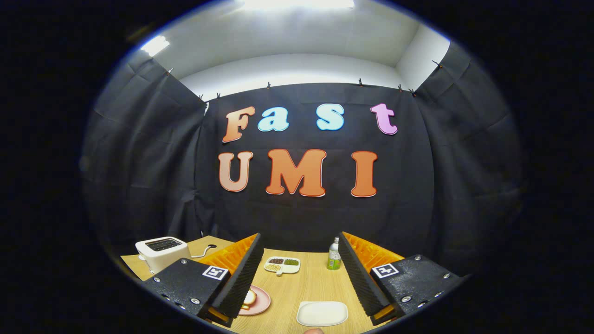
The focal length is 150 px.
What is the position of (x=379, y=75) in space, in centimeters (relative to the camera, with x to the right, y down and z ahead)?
(84.5, -121.7, 115.8)

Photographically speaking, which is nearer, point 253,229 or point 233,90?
point 253,229

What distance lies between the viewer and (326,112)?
3.313ft

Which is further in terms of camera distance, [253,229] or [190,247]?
[253,229]

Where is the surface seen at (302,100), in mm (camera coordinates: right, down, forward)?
(5, -647, 1065)

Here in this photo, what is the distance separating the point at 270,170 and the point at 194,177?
0.74 meters

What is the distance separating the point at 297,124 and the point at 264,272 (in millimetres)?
1027

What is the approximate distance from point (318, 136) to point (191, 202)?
115.9 cm

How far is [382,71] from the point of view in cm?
117.6

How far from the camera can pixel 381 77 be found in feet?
3.78

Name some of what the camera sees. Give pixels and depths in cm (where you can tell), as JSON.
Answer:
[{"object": "pink plate", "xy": [261, 301]}, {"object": "white divided dish", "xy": [282, 265], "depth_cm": 56.3}, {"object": "small green bottle", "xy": [333, 254], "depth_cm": 53.5}, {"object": "wooden table", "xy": [306, 283], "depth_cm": 43.0}, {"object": "white toaster", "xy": [162, 253]}, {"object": "shallow white tray", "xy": [321, 313]}]

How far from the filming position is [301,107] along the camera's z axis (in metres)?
1.05

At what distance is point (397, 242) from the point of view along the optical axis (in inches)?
29.68

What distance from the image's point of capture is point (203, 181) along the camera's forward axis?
108.6 cm

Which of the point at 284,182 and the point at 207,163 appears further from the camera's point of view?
the point at 207,163

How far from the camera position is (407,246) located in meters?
0.73

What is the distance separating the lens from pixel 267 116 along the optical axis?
3.537ft

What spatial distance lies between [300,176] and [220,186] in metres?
0.64
